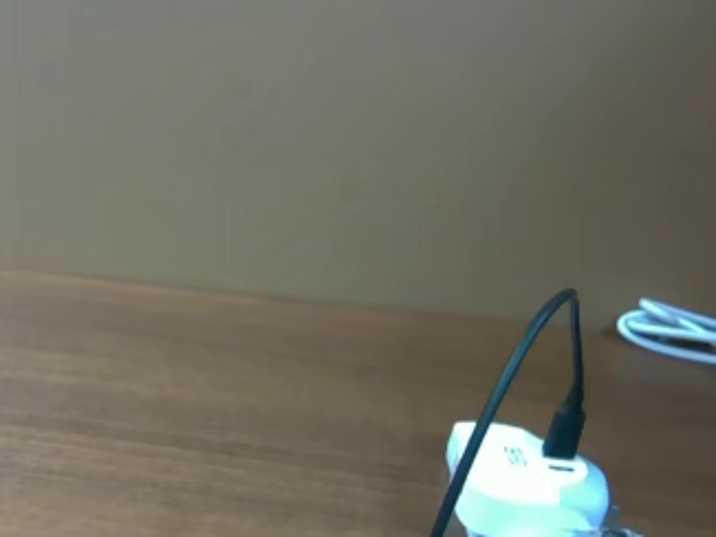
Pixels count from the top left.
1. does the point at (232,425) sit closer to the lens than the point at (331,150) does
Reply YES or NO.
YES
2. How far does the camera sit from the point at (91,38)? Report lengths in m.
0.545 meters
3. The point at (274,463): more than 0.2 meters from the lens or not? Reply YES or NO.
YES
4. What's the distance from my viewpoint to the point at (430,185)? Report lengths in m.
0.621 meters
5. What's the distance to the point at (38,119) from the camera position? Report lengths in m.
0.563 meters
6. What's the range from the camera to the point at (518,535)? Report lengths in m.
0.351 meters
